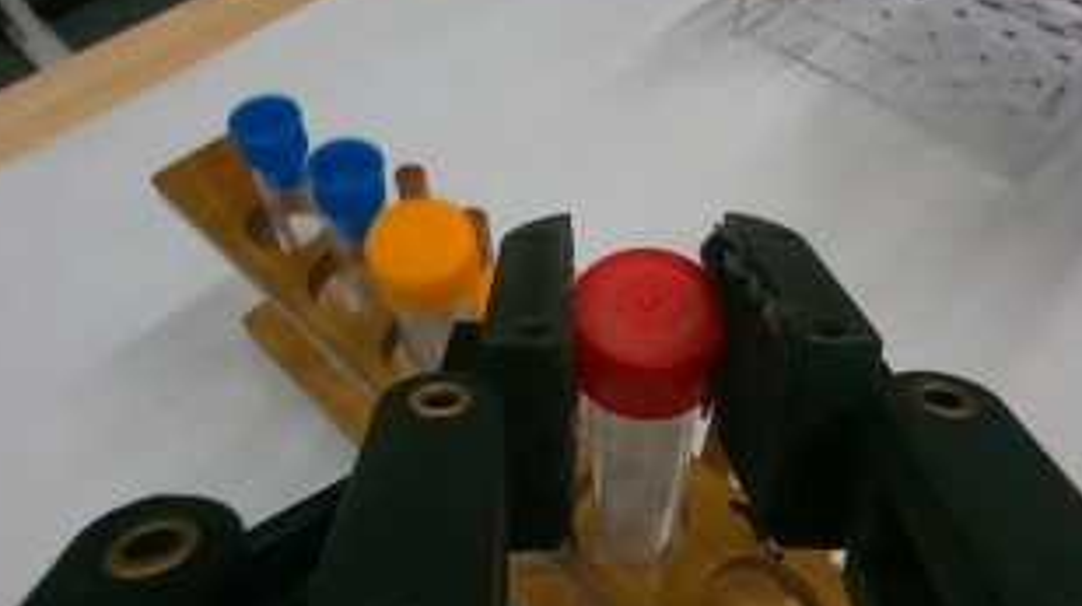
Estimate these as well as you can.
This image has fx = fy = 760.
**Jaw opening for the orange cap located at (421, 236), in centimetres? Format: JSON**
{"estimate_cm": 2.0}

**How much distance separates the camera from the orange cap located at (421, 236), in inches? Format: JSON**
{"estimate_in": 5.7}

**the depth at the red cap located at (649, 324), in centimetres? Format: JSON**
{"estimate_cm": 8.7}

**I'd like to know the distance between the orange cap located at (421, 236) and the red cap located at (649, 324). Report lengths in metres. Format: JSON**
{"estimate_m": 0.070}

